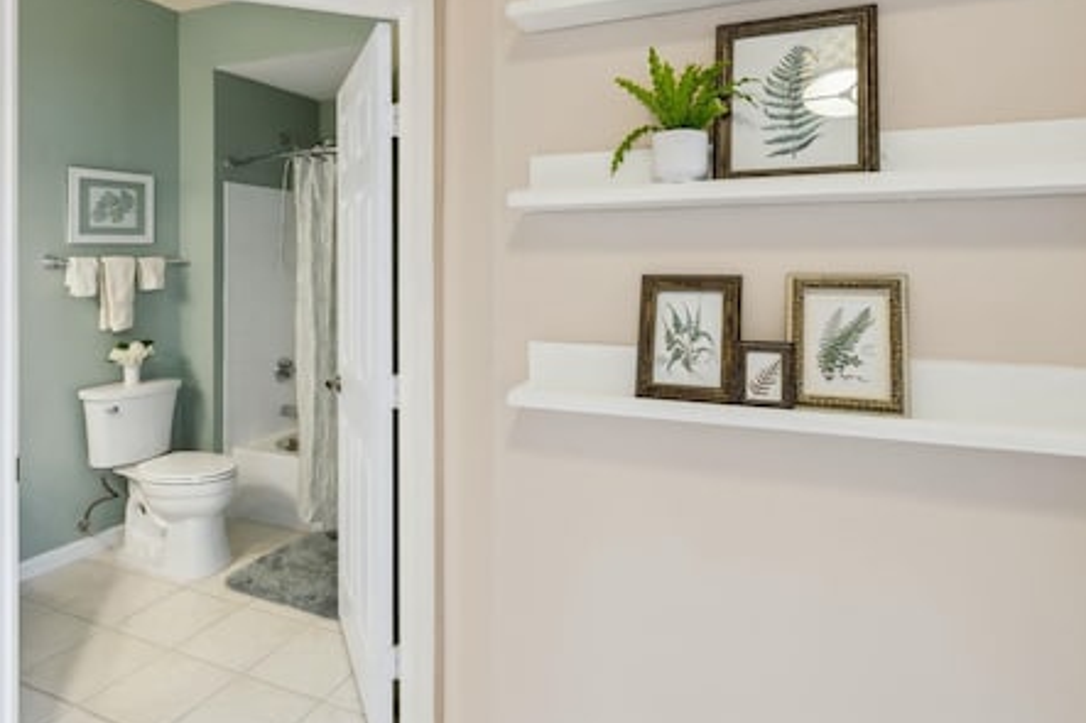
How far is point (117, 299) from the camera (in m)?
3.31
